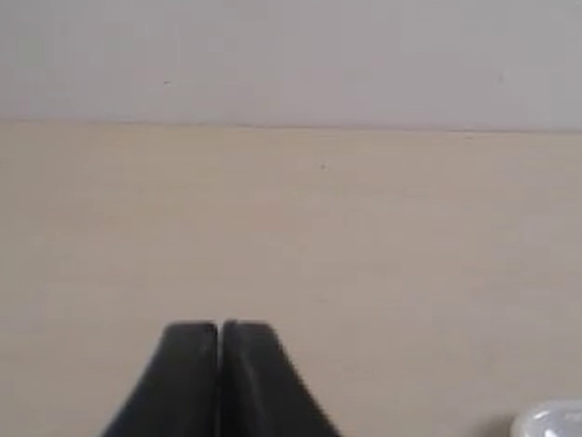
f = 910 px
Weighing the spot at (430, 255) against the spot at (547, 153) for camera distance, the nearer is the spot at (430, 255).
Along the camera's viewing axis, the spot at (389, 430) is 416 millimeters out.
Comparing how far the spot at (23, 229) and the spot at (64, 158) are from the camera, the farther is the spot at (64, 158).
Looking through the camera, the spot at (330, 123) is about 676 millimeters away.
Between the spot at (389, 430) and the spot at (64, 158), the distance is 316 millimeters.
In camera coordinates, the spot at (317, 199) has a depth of 588 millimeters.
